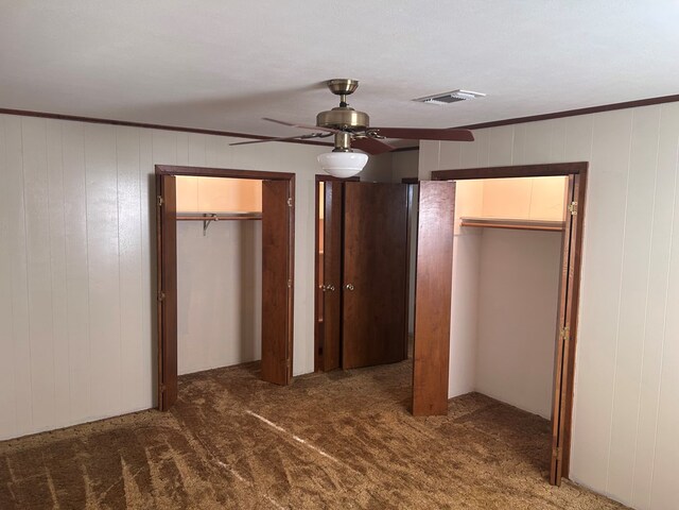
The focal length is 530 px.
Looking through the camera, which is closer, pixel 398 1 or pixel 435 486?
pixel 398 1

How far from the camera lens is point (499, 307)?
4594mm

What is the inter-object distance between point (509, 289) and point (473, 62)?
8.76 ft

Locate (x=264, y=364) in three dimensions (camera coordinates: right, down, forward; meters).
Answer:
(-0.71, 1.05, 5.08)

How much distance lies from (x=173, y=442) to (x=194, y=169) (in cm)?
211

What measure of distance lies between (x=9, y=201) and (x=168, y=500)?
2241mm

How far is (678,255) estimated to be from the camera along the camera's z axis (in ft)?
9.25

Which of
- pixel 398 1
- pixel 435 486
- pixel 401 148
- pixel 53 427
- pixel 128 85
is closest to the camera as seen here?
pixel 398 1

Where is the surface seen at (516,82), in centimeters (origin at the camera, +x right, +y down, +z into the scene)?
(84, -82, 254)

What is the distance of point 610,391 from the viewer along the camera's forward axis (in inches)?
124

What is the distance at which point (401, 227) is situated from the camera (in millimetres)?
5578

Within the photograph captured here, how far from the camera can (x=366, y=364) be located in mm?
5551

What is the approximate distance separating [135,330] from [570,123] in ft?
11.4

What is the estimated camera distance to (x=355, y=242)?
5.33 m

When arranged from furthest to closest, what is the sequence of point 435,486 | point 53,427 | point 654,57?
point 53,427 > point 435,486 > point 654,57

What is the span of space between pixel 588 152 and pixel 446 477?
7.15 ft

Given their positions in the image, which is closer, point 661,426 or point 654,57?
point 654,57

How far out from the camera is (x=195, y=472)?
11.1ft

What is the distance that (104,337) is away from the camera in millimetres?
4113

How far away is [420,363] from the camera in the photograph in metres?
4.23

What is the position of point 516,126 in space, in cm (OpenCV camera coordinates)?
(119, -86, 360)

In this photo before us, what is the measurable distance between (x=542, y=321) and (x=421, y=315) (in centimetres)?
98

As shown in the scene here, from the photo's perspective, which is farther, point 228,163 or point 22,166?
point 228,163
